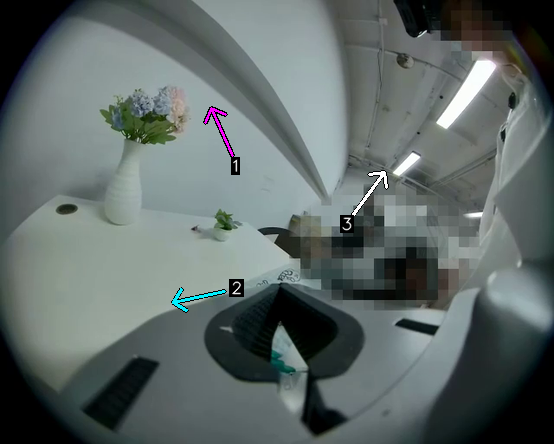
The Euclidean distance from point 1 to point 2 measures 0.73 metres.
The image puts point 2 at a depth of 0.15 metres.
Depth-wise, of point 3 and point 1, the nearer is point 1.
